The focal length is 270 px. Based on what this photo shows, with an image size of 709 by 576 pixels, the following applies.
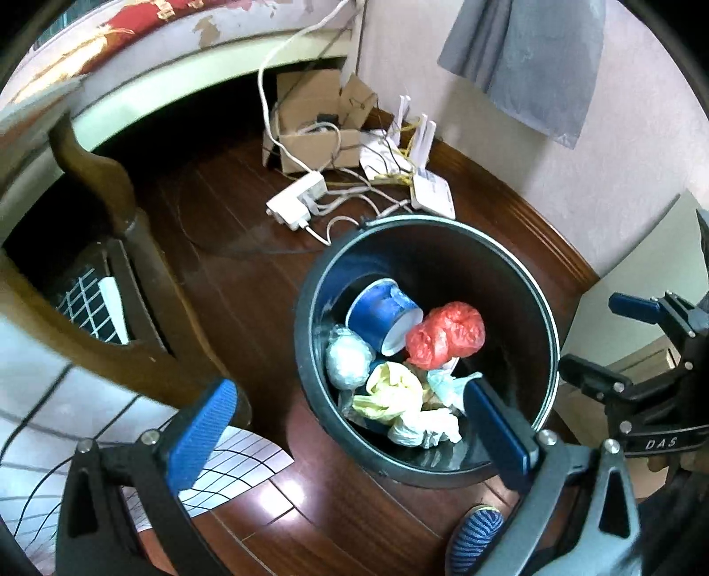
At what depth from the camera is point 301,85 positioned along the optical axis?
23.79 inches

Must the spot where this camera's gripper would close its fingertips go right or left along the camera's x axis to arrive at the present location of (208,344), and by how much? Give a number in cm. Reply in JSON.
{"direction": "left", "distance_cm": 19.3}

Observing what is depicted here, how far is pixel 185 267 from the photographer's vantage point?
48.7 centimetres

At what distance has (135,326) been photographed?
13.15 inches

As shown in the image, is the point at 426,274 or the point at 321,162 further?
the point at 321,162

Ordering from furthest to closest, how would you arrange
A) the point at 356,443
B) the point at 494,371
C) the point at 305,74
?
the point at 305,74, the point at 494,371, the point at 356,443

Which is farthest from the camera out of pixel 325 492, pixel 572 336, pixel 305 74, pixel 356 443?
pixel 305 74

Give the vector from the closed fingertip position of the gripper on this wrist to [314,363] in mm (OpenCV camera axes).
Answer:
(-22, 8, 52)

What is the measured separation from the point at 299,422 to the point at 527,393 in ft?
1.04

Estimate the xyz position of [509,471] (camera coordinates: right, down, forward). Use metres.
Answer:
(0.053, 0.055, 0.063)

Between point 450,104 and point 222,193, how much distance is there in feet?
2.11

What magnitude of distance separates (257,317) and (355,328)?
0.22 m

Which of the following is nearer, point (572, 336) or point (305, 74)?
point (572, 336)

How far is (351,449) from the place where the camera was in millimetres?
156

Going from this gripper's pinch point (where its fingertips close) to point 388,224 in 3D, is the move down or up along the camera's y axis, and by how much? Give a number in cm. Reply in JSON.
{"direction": "up", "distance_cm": 10.6}

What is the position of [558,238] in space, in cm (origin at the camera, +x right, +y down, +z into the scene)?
(55.5, -16.6, 53.7)

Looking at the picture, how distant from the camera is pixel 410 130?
2.203 ft

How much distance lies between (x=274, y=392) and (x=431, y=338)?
0.842ft

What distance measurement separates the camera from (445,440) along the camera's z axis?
25.4cm

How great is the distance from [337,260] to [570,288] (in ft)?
2.17

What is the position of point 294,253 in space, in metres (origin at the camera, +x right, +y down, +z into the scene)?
(-0.102, -0.095, 0.516)

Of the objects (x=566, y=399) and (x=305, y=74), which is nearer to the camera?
(x=566, y=399)

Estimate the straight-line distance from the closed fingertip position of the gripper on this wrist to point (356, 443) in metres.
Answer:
0.06

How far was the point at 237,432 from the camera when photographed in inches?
8.40

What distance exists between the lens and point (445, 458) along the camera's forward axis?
0.687ft

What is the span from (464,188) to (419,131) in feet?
0.66

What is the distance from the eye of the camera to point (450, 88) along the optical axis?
1.653 feet
